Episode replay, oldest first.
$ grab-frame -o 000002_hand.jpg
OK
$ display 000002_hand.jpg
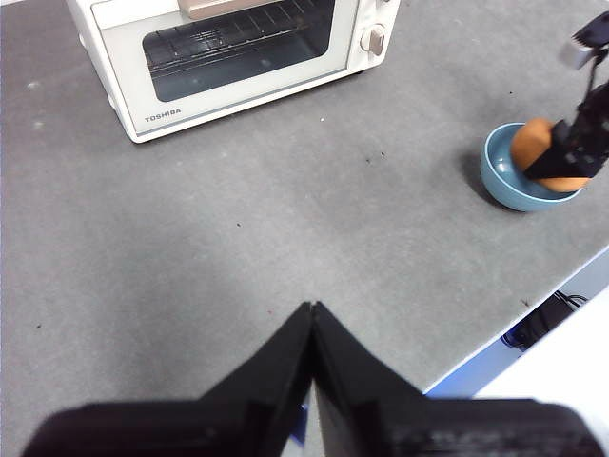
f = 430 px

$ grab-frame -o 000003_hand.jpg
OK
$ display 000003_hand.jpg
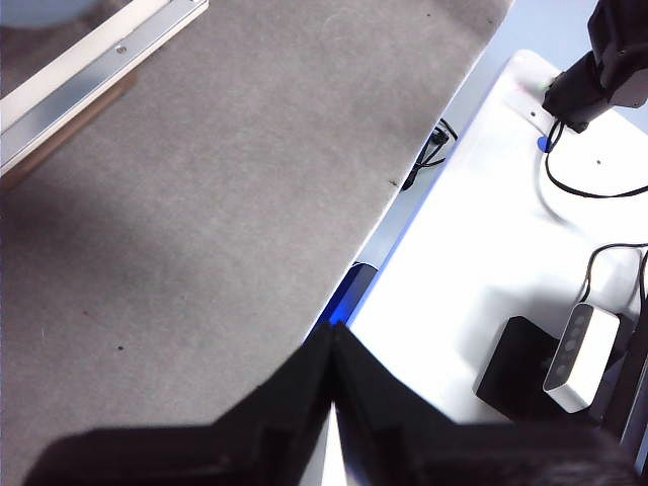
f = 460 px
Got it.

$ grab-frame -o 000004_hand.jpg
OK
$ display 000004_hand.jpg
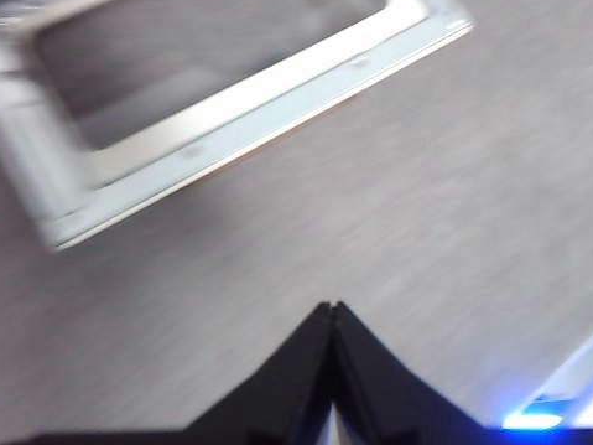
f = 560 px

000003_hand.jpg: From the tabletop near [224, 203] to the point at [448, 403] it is 25.6 cm.
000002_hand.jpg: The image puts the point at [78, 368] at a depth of 40.1 cm.
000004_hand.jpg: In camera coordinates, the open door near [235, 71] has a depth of 39.6 cm.
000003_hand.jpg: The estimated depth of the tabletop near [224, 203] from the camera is 38.8 cm.
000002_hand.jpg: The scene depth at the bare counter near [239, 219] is 49.7 cm.
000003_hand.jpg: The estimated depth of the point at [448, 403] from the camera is 39.5 cm.
